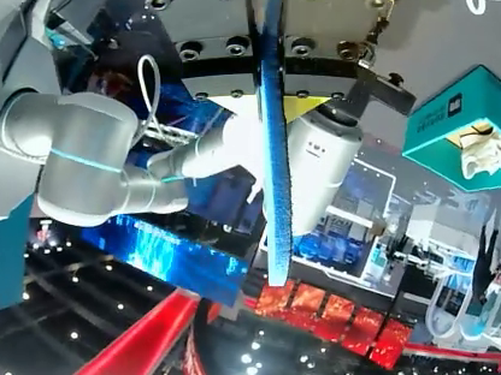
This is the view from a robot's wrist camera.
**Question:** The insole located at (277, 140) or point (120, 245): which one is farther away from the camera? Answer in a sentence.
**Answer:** I think point (120, 245).

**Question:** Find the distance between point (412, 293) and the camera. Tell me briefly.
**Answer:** About 493 centimetres.

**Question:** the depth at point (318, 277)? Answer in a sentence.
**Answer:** The camera is 541 centimetres from point (318, 277).

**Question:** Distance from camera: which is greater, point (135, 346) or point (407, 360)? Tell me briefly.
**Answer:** point (407, 360)

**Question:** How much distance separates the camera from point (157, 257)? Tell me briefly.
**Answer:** About 237 centimetres from the camera.

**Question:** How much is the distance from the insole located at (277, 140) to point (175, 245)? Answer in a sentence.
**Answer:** They're about 247 centimetres apart.

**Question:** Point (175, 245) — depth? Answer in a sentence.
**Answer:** It's roughly 237 centimetres from the lens.

